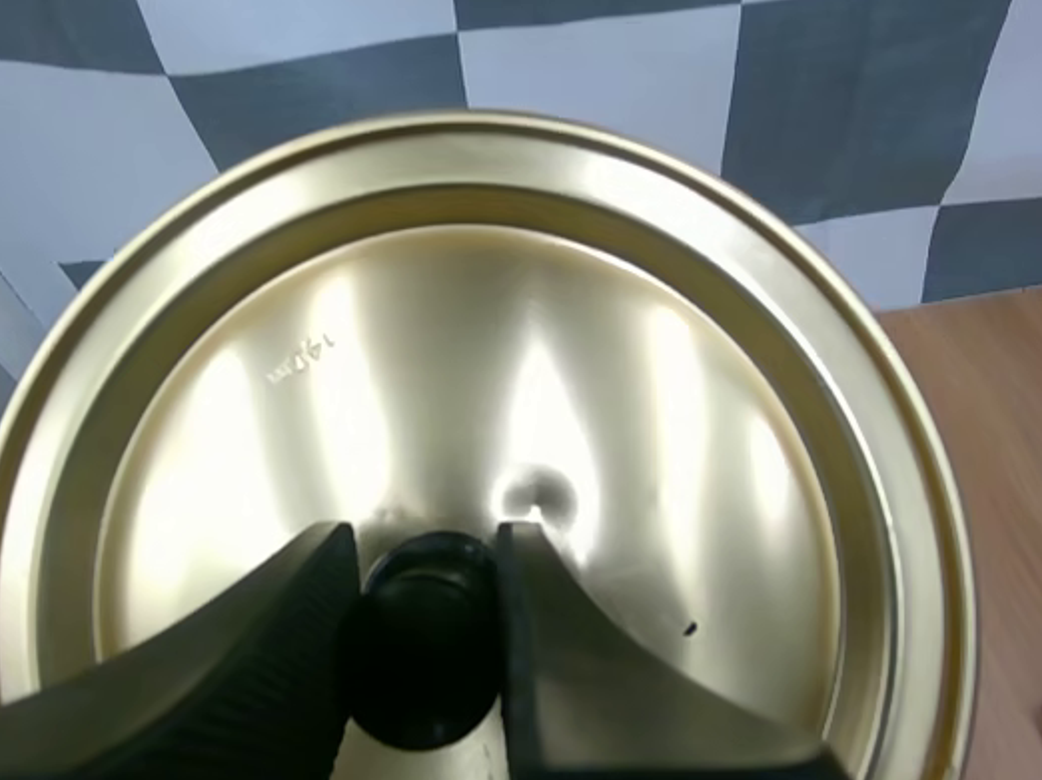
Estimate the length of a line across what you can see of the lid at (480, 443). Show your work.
Physical size ≈ 17.4 cm
Opposite edges: (23, 383), (959, 507)
Size in pixels = sqrt((959 - 23)^2 + (507 - 383)^2) = 944 px
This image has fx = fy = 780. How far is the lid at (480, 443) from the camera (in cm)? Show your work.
Depth = focal length * physical size / size in pixels = 780 * 17.4 / 944 = 14.4 cm
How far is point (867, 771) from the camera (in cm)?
13.2
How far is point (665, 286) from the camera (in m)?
0.154
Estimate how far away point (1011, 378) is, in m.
0.541
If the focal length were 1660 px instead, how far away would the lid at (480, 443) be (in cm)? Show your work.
Depth = focal length * physical size / size in pixels = 1660 * 17.4 / 944 = 30.6 cm
